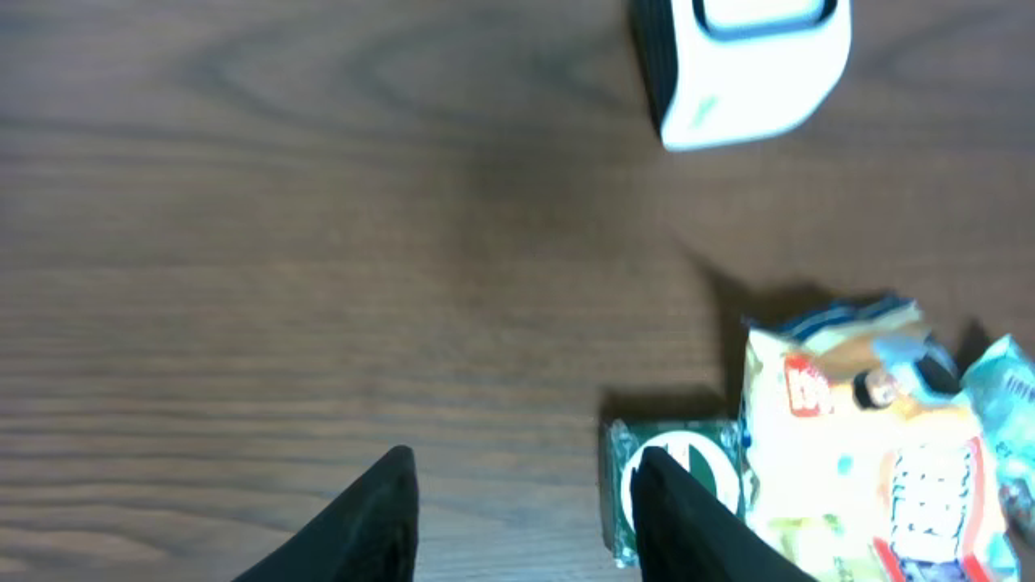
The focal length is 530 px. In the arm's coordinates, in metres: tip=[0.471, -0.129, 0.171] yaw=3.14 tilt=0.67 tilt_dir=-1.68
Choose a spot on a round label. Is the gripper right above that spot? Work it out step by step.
Round label: pixel (699, 455)
Going straight down, the gripper lands at: (489, 430)
Error right in the image ≈ 0.098 m
Error up in the image ≈ -0.010 m
Image right, in the arm's axes = (cos(yaw), sin(yaw)) = (cos(3.14), sin(3.14)) = (-1.000, 0.002)
Image up, in the arm's axes = (-sin(yaw), cos(yaw)) = (-0.002, -1.000)
Move = error right × image right + error up × image up = 0.098 × (-1.000, 0.002) + (-0.010) × (-0.002, -1.000) = (-0.098, 0.010) m
New position = tip + move = (0.471, -0.129) + (-0.098, 0.010) = (0.373, -0.119) m
Distance to move = √((-0.098)² + 0.010²) = 0.099 m
Lined up (within 0.02 m)? 0.099 ≥ 0.02, so no
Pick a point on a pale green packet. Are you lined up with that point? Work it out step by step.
Pale green packet: pixel (1000, 374)
Going straight down, the gripper lands at: (489, 430)
Error right in the image ≈ 0.256 m
Error up in the image ≈ 0.029 m
Image right, in the arm's axes = (cos(yaw), sin(yaw)) = (cos(3.14), sin(3.14)) = (-1.000, 0.002)
Image up, in the arm's axes = (-sin(yaw), cos(yaw)) = (-0.002, -1.000)
Move = error right × image right + error up × image up = 0.256 × (-1.000, 0.002) + 0.029 × (-0.002, -1.000) = (-0.256, -0.028) m
New position = tip + move = (0.471, -0.129) + (-0.256, -0.028) = (0.215, -0.157) m
Distance to move = √((-0.256)² + (-0.028)²) = 0.258 m
Lined up (within 0.02 m)? 0.258 ≥ 0.02, so no
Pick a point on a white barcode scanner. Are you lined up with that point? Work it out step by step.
White barcode scanner: pixel (741, 57)
Going straight down, the gripper lands at: (489, 430)
Error right in the image ≈ 0.110 m
Error up in the image ≈ 0.170 m
Image right, in the arm's axes = (cos(yaw), sin(yaw)) = (cos(3.14), sin(3.14)) = (-1.000, 0.002)
Image up, in the arm's axes = (-sin(yaw), cos(yaw)) = (-0.002, -1.000)
Move = error right × image right + error up × image up = 0.110 × (-1.000, 0.002) + 0.170 × (-0.002, -1.000) = (-0.110, -0.170) m
New position = tip + move = (0.471, -0.129) + (-0.110, -0.170) = (0.361, -0.299) m
Distance to move = √((-0.110)² + (-0.170)²) = 0.202 m
Lined up (within 0.02 m)? 0.202 ≥ 0.02, so no
